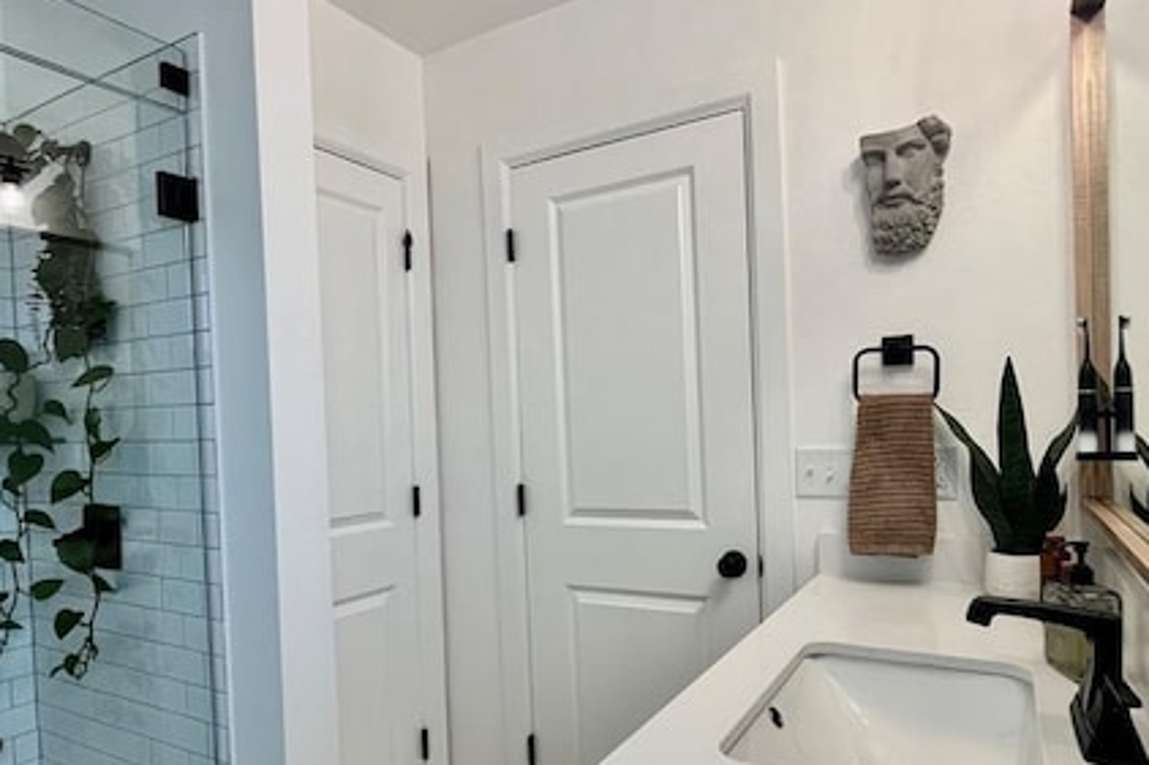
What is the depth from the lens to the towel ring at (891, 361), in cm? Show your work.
Opposite edges: (850, 368), (941, 368)
True span across the view ~ 20.8 cm
Span in pixels = 941 - 850 = 91 px
Focal length ~ 700 px
Distance = focal length * true span / span in pixels = 700 * 20.8 / 91 = 160.0 cm
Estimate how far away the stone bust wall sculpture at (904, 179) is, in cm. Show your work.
Opposite edges: (904, 126), (904, 261)
True span across the view ~ 30.1 cm
Span in pixels = 261 - 126 = 135 px
Distance = focal length * true span / span in pixels = 700 * 30.1 / 135 = 156.1 cm
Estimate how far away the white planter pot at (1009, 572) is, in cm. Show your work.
Opposite edges: (984, 575), (1041, 575)
True span across the view ~ 11.0 cm
Span in pixels = 1041 - 984 = 57 px
Distance = focal length * true span / span in pixels = 700 * 11.0 / 57 = 135.1 cm
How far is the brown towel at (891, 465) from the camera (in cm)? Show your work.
Opposite edges: (891, 392), (891, 558)
True span across the view ~ 36.7 cm
Span in pixels = 558 - 392 = 166 px
Distance = focal length * true span / span in pixels = 700 * 36.7 / 166 = 154.8 cm
